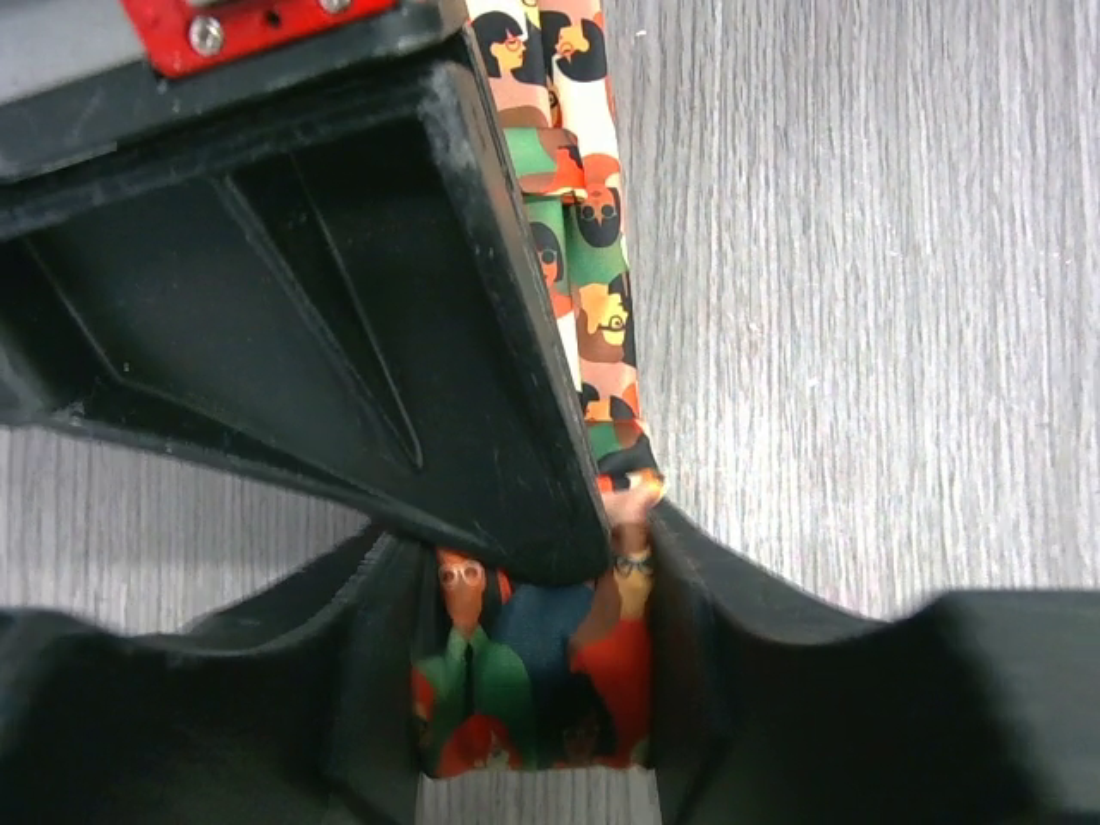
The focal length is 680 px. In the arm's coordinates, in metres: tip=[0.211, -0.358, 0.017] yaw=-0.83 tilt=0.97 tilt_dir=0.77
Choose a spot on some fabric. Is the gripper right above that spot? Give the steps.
Fabric: at (528, 674)
Going straight down, the gripper lands at: (536, 498)
Offset right in the picture ~ 0.001 m
Offset up in the picture ~ -0.027 m
Picture right, in the arm's axes = (cos(yaw), sin(yaw)) = (cos(-0.83), sin(-0.83)) = (0.675, -0.738)
Picture up, in the arm's axes = (-sin(yaw), cos(yaw)) = (0.738, 0.675)
Move = offset right * picture right + offset up * picture up = 0.001 * (0.675, -0.738) + (-0.027) * (0.738, 0.675) = (-0.019, -0.019) m
New position = tip + move = (0.211, -0.358) + (-0.019, -0.019) = (0.192, -0.377) m
Length of the move = sqrt((-0.019)**2 + (-0.019)**2) = 0.027 m
Lined up (within 0.02 m)? 0.027 >= 0.02, so no
